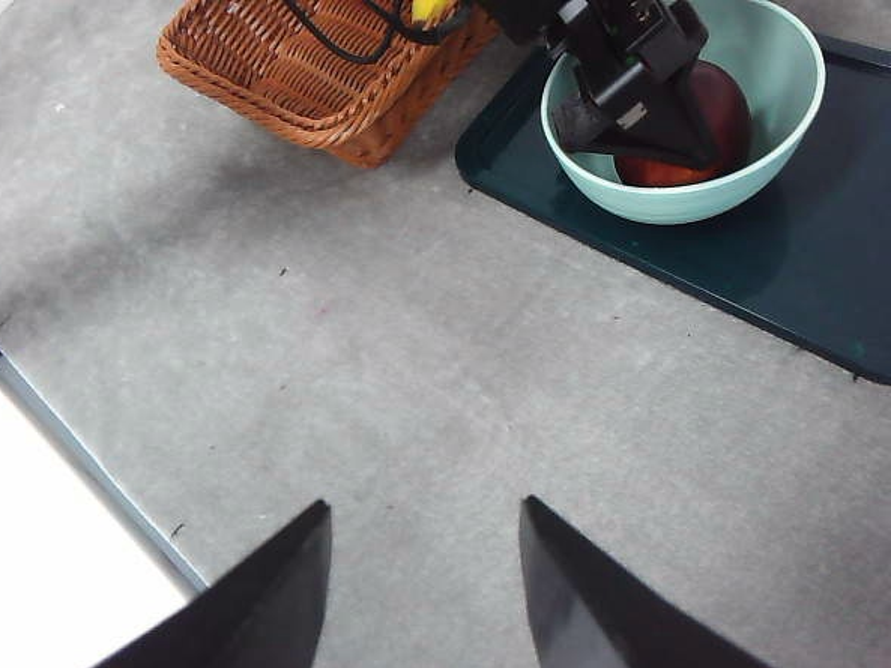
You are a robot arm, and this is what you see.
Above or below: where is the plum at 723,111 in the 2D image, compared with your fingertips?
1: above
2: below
1
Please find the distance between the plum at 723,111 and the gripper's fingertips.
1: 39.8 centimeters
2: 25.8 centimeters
2
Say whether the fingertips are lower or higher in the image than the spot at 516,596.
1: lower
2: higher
2
